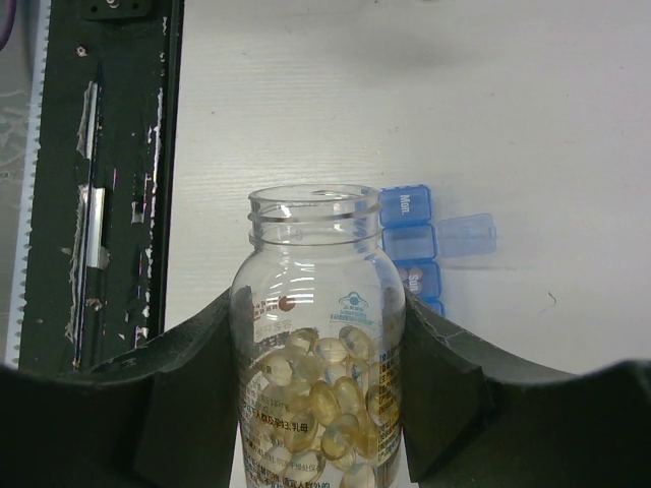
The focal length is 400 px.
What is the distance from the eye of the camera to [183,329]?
0.321ft

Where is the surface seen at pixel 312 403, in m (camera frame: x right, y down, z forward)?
(-0.003, 0.039, 0.098)

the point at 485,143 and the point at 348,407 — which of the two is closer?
the point at 348,407

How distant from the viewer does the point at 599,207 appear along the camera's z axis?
11.75 inches

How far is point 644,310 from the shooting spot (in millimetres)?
287

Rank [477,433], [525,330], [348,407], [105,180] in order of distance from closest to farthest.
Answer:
[477,433], [348,407], [525,330], [105,180]

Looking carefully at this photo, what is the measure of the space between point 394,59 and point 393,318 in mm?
287

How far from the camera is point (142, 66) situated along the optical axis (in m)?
0.353

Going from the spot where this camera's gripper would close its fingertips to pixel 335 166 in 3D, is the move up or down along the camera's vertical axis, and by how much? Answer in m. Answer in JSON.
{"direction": "up", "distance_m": 0.082}

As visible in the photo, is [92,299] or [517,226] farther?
[92,299]

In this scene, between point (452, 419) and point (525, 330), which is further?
point (525, 330)

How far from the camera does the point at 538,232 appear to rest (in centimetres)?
30.1

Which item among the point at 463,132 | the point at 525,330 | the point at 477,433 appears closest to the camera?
the point at 477,433

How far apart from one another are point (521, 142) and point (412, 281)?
143 mm

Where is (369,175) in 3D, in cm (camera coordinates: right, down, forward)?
(3.6, -5.7, 32.1)

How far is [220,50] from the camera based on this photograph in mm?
351

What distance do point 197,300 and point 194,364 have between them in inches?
10.06

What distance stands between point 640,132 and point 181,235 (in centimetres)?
37.3

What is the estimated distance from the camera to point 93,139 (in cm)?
34.8

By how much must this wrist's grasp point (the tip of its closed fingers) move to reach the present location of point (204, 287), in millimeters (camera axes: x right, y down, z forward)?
(-97, 18, 176)

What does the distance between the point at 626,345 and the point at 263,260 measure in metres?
0.304

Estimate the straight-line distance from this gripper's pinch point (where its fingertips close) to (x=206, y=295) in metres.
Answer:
0.201

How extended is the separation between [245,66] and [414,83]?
0.147 m

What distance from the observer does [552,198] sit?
11.94 inches

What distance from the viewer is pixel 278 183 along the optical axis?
32.9 cm

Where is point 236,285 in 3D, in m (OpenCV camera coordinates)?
(-0.025, 0.011, 0.112)

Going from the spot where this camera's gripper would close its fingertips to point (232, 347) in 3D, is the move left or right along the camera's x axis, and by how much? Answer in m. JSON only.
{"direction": "left", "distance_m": 0.025}
